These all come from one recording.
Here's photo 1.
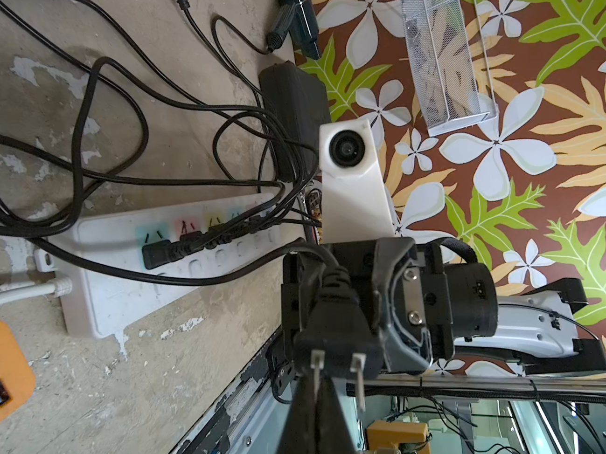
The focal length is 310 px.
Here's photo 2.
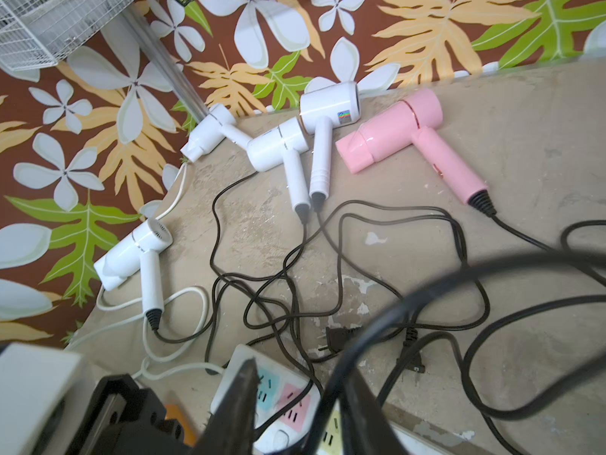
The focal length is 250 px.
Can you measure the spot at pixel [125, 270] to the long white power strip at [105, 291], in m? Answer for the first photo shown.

0.018 meters

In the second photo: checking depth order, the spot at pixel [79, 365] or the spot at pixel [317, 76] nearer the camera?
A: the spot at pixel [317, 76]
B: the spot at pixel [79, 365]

B: the spot at pixel [79, 365]

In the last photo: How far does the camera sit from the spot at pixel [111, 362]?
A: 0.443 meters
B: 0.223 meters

A: 0.443 meters

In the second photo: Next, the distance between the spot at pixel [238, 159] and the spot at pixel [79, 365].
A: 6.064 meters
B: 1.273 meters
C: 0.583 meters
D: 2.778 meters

C: 0.583 meters

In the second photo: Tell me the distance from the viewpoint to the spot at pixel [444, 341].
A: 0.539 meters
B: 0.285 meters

B: 0.285 meters

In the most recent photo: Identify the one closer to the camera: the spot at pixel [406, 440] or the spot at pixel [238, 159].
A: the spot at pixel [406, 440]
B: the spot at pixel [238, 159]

A: the spot at pixel [406, 440]

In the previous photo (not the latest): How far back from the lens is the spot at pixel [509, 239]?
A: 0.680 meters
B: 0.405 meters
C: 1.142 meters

A: 0.680 meters

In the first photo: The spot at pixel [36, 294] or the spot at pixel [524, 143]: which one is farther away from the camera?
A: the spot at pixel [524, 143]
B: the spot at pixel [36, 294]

A: the spot at pixel [524, 143]

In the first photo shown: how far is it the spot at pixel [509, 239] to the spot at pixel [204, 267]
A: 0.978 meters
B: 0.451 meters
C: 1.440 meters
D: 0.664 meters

D: 0.664 meters

